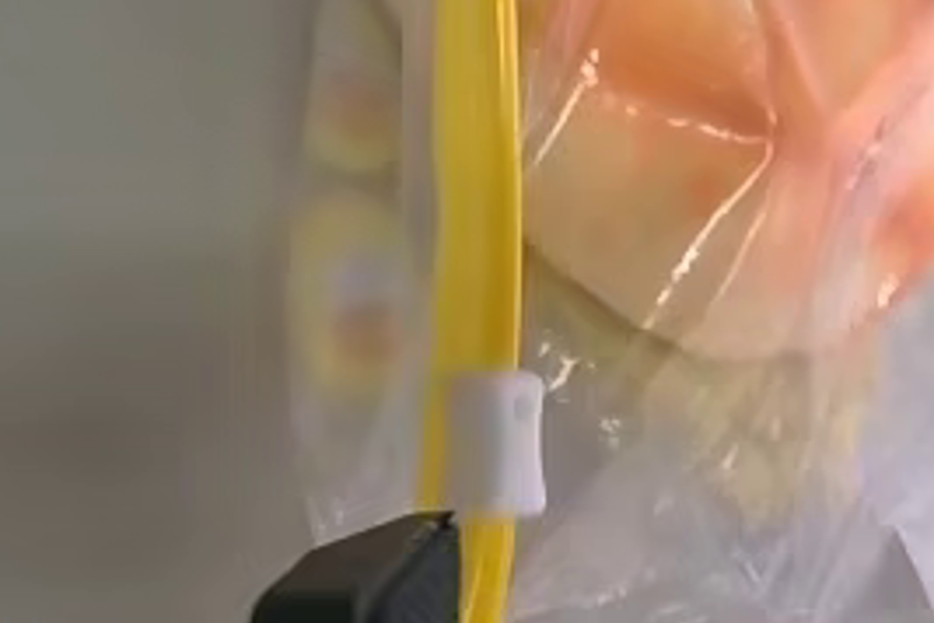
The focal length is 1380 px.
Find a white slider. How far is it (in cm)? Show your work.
Pixel: (487, 442)
Endpoints: (494, 372), (494, 519)
Size in pixels = 519 - 372 = 147 px
Physical size ≈ 1.1 cm
Depth = focal length * physical size / size in pixels = 1380 * 1.1 / 147 = 10.3 cm
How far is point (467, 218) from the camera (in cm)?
10.3
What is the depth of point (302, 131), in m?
0.145
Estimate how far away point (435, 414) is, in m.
0.108
